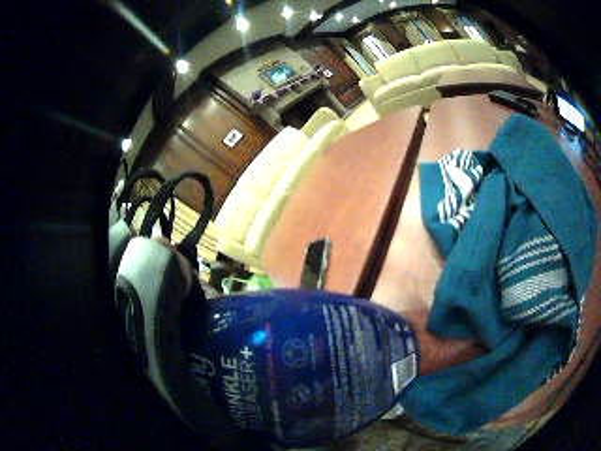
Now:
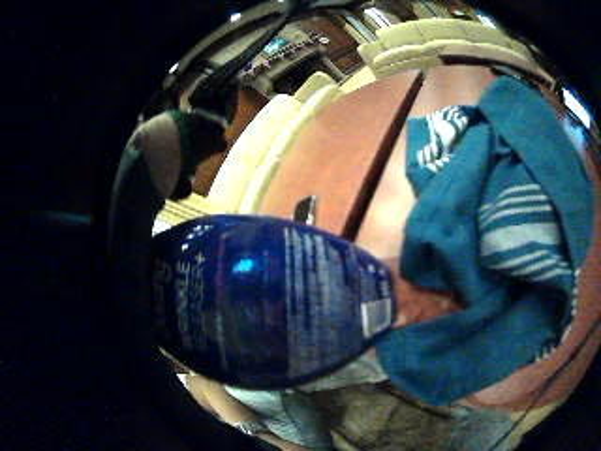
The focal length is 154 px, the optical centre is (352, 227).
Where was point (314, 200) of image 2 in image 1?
[328, 243]
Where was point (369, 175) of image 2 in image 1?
[383, 221]
